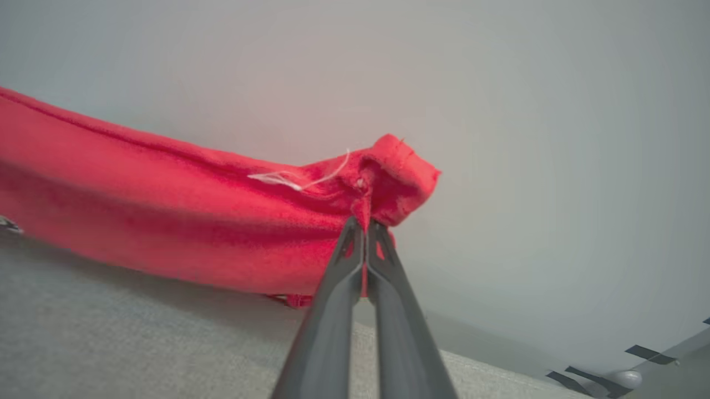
Q1. Which is closer: the point at (193, 291), the grey tabletop at (111, 343)?
A1. The grey tabletop at (111, 343) is closest.

Q2. Estimate depth: the point at (369, 62).
A2. It's roughly 24.3 cm from the lens.

Q3. What's farther from the viewpoint: the point at (269, 59) or the point at (165, 366)?
A3. The point at (269, 59) is farther.

Q4. How far does the camera sit from the point at (259, 36)?
A4. 25.8 cm from the camera.

